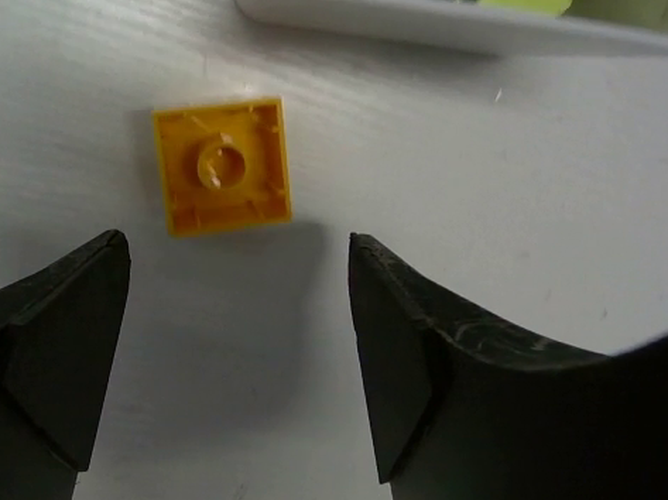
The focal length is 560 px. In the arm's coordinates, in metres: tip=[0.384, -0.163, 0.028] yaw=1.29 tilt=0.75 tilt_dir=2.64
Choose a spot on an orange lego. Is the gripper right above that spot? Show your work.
Orange lego: at (222, 165)
Going straight down, the gripper lands at: (228, 232)
Offset right in the image ≈ -0.004 m
Offset up in the image ≈ 0.022 m
Image right, in the arm's axes = (cos(yaw), sin(yaw)) = (cos(1.29), sin(1.29)) = (0.277, 0.961)
Image up, in the arm's axes = (-sin(yaw), cos(yaw)) = (-0.961, 0.277)
Move = offset right × image right + offset up × image up = -0.004 × (0.277, 0.961) + 0.022 × (-0.961, 0.277) = (-0.022, 0.002) m
New position = tip + move = (0.384, -0.163) + (-0.022, 0.002) = (0.362, -0.161) m
Distance to move = √((-0.022)² + 0.002²) = 0.022 m
Lined up (within 0.02 m)? 0.022 ≥ 0.02, so no
